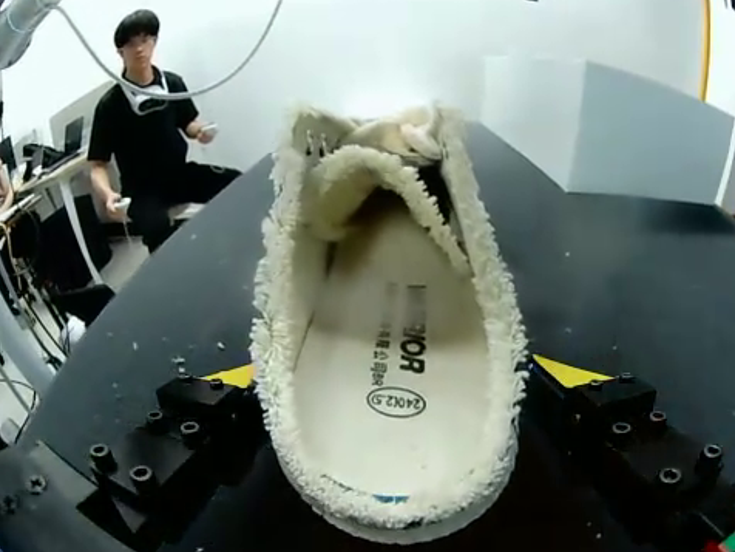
Query: Work out which of point (x=575, y=201) and point (x=325, y=158) is closer to the camera.
A. point (x=575, y=201) B. point (x=325, y=158)
Result: B
Query: Report the depth value at the cream insole located at (x=394, y=316).
A. 4.8 in B. 2.6 in C. 0.7 in D. 1.4 in
Result: A
Query: How big is the depth gap between point (x=619, y=74) and point (x=294, y=421)?
A. 2.9 in B. 4.9 in C. 1.7 in
Result: B
Query: Checking: how far is point (x=284, y=201) from my camera right now?
A. 3.8 in B. 2.1 in C. 1.2 in
Result: A
Query: Tell me if point (x=462, y=190) is farther away than point (x=519, y=166).
A. Yes B. No
Result: B
Query: How long would a straight line from the cream insole located at (x=394, y=316) to point (x=284, y=201) be?
A. 4.9 in B. 10.7 in C. 2.3 in
Result: C
Query: Between point (x=462, y=190) and point (x=575, y=201), how far is it?
A. 28.1 in B. 9.6 in C. 16.4 in D. 5.6 in
Result: B
